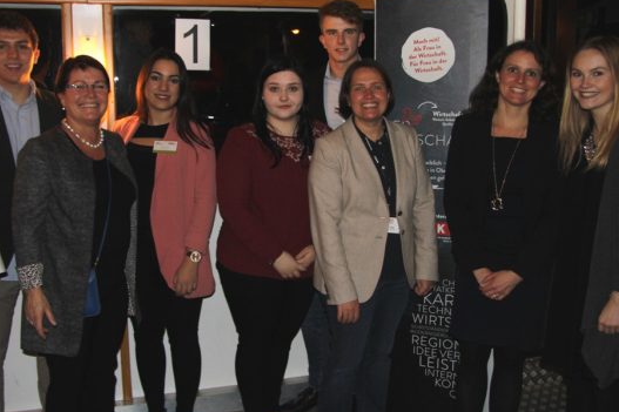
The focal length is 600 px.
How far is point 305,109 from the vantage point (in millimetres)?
2485

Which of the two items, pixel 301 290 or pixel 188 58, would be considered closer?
pixel 301 290

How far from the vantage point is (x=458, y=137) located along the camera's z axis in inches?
91.0

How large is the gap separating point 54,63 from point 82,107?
1.12 metres

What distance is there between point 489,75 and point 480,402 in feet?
4.13

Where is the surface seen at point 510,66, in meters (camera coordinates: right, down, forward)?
(0.73, -0.51, 2.18)

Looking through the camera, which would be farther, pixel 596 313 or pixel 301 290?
pixel 301 290

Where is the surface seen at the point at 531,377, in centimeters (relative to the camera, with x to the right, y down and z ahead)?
(122, 94, 331)

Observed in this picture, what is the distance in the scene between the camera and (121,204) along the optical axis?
2202 millimetres

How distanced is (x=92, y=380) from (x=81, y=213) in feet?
2.11

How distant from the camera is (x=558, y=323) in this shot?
215 cm

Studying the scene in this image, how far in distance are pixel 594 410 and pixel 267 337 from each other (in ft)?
4.12

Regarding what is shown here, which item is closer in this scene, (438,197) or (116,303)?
(116,303)

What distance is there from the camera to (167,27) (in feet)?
10.3

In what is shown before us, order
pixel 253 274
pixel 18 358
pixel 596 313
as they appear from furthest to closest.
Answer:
pixel 18 358
pixel 253 274
pixel 596 313

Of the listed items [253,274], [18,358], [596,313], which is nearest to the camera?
[596,313]

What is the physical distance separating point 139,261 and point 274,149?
0.74 meters

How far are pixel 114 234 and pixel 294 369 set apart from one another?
5.16 ft

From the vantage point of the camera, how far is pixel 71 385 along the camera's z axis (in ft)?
6.87

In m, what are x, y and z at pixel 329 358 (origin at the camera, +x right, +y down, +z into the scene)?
(0.08, 0.61, 2.40)

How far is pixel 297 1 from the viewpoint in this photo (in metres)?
3.24

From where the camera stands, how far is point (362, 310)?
2.32 m

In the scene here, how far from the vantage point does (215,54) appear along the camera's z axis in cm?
323
